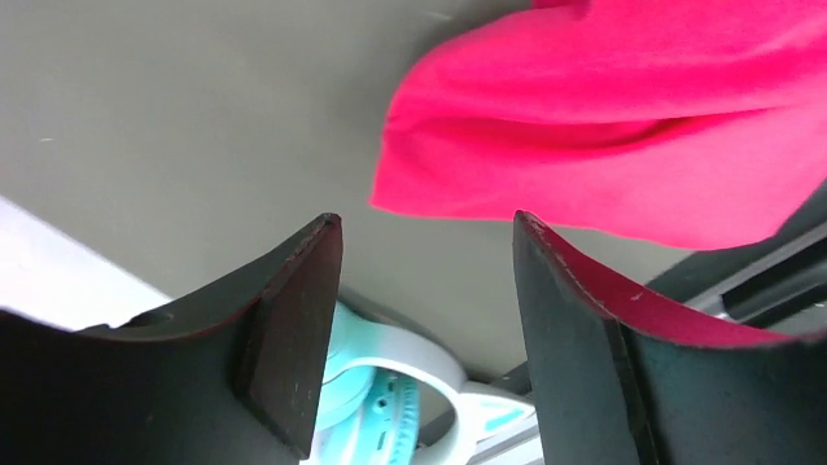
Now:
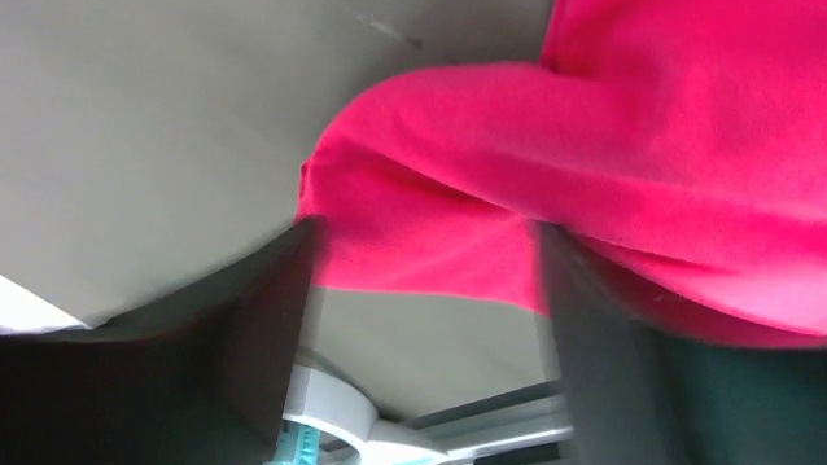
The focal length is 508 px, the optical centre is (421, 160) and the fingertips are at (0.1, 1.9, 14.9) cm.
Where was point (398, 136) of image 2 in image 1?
[442, 84]
